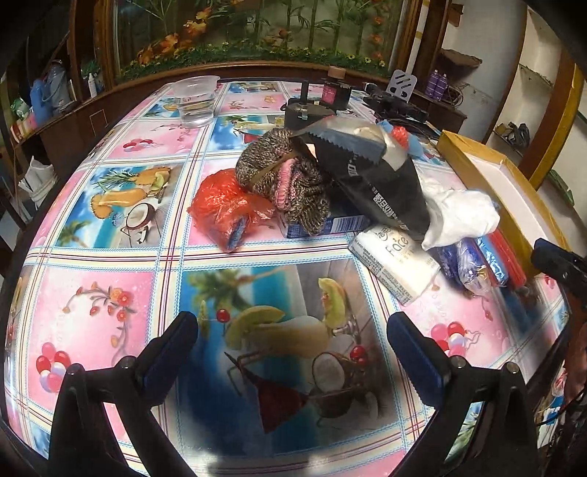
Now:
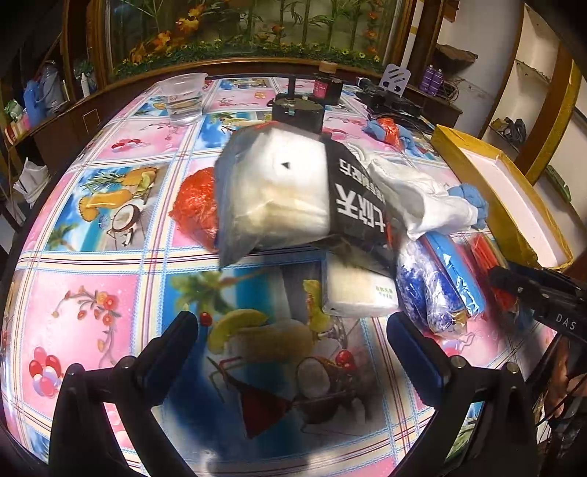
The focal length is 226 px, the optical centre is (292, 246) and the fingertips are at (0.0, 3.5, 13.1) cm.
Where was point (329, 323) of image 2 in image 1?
[344, 319]
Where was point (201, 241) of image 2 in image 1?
[217, 240]
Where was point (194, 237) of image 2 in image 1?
[211, 236]
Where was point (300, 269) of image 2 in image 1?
[316, 268]
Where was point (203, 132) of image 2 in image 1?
[215, 134]
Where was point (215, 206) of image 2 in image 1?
[233, 207]
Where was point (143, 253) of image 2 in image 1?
[159, 250]
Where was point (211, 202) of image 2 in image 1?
[229, 203]
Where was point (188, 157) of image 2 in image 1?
[201, 158]
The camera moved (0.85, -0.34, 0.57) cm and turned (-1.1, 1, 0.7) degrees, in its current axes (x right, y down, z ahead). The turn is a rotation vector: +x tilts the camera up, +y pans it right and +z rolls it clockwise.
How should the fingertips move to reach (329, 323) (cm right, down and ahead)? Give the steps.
Match in image 1: (344, 319)
Lens distortion: too large to triangulate
Depth by eye ≈ 13.6 cm
Right of the camera ≈ 2.4 cm
Down from the camera ≈ 4.8 cm
From the fingertips = (right, down, depth) − fingertips = (2.4, 4.8, 13.6) − (0.0, 3.5, 13.1) = (2.4, 1.3, 0.5) cm
Between the fingers? maybe
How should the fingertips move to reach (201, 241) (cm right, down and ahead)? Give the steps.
Match in image 1: (217, 240)
Lens distortion: too large to triangulate
Depth by eye ≈ 14.7 cm
Right of the camera ≈ -6.3 cm
Down from the camera ≈ -0.4 cm
From the fingertips = (right, down, depth) − fingertips = (-6.3, -0.4, 14.7) − (0.0, 3.5, 13.1) = (-6.3, -3.9, 1.6) cm
Between the fingers? no
